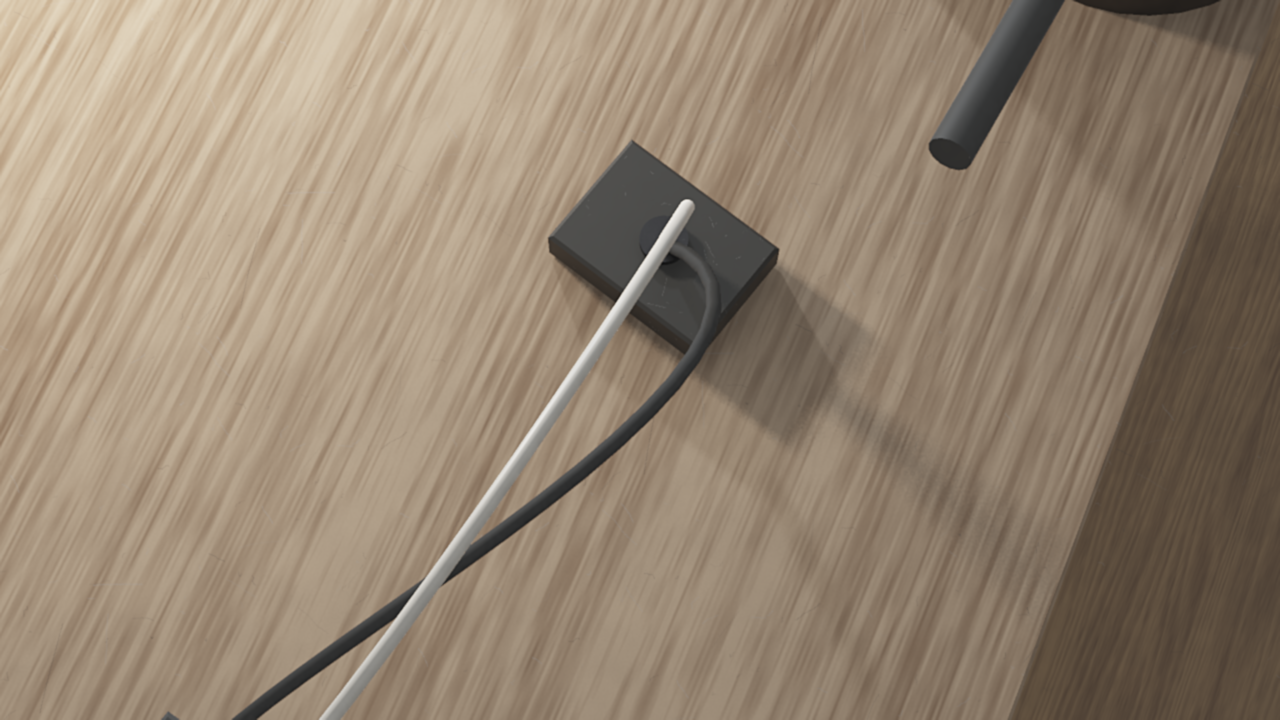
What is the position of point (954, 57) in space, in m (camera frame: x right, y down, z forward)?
(0.168, -0.162, 1.215)

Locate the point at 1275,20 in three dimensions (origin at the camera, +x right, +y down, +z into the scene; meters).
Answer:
(0.621, -0.332, 2.220)

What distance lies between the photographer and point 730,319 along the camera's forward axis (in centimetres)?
116.8

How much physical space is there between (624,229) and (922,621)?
0.813 feet

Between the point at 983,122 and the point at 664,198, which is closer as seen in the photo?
the point at 983,122

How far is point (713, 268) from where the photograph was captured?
3.779 feet

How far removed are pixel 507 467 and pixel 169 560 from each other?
29.3 centimetres

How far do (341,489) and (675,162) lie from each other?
0.245 m

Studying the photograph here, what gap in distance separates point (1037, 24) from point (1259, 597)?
1.111 metres

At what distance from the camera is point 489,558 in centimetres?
113.6

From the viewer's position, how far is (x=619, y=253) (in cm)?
115.4

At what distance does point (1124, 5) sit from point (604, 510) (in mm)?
389

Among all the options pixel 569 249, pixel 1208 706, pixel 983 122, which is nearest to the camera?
pixel 983 122

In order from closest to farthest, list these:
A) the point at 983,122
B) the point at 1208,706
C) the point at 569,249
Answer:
the point at 983,122 < the point at 569,249 < the point at 1208,706

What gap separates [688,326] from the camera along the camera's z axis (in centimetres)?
114.3

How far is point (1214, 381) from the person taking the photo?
6.938ft

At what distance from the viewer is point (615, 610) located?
1.129m

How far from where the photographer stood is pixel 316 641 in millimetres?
1124

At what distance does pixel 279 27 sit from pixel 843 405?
0.364 m

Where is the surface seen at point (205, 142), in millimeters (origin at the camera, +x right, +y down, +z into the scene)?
(-229, -115, 1199)

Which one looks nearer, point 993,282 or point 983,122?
point 983,122

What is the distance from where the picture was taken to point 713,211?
116.1 cm
